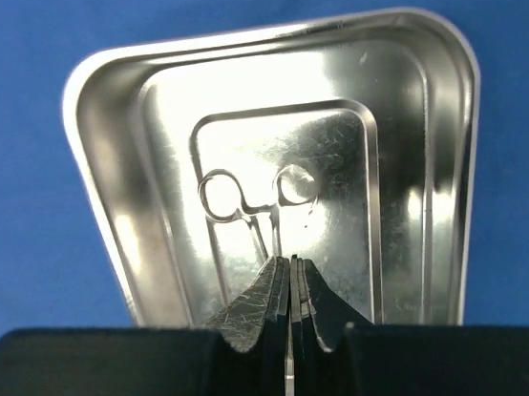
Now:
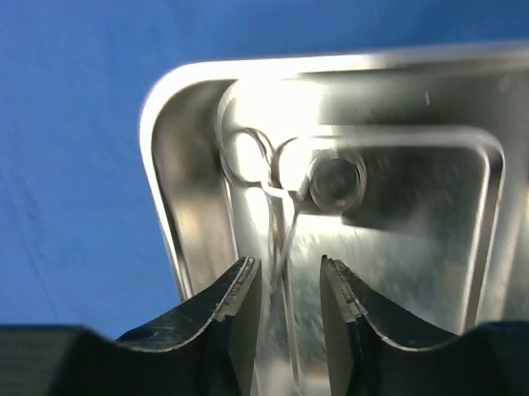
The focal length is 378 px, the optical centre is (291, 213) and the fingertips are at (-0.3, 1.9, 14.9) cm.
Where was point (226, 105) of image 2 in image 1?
[146, 91]
